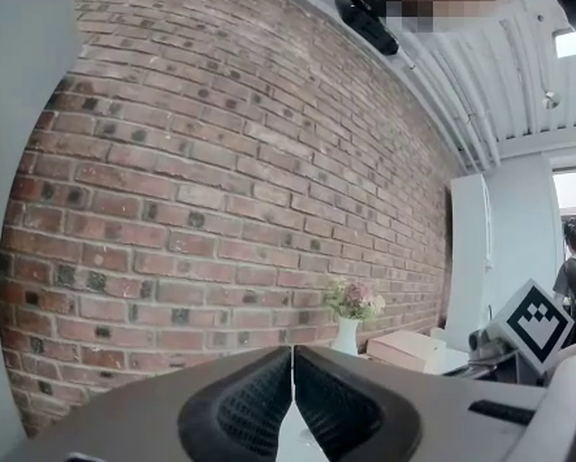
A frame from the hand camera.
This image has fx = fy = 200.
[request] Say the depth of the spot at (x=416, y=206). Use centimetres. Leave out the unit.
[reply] 111.2
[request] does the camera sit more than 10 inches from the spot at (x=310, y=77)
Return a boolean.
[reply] true
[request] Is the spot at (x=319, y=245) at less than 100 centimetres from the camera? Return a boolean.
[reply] true
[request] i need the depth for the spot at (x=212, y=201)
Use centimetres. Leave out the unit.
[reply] 49.3
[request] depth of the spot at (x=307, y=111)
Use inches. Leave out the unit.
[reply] 27.4
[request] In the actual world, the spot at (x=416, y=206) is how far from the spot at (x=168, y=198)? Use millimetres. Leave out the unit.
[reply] 1288
